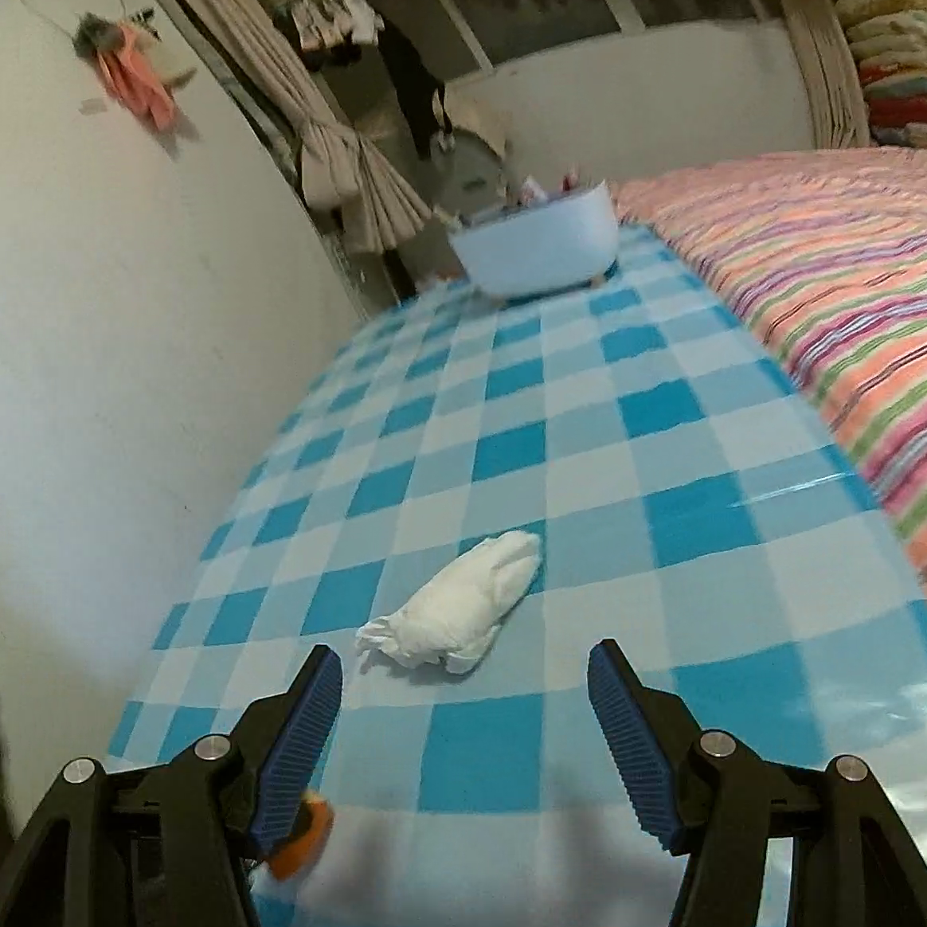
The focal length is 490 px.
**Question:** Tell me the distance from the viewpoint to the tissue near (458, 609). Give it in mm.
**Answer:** Roughly 217 millimeters

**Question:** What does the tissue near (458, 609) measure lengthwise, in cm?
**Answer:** Roughly 9.1 centimeters

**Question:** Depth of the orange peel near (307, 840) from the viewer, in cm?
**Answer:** Roughly 17.4 centimeters

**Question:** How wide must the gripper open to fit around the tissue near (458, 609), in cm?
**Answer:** Roughly 4.3 centimeters

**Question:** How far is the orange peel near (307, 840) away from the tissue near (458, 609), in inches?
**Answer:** Roughly 5.0 inches

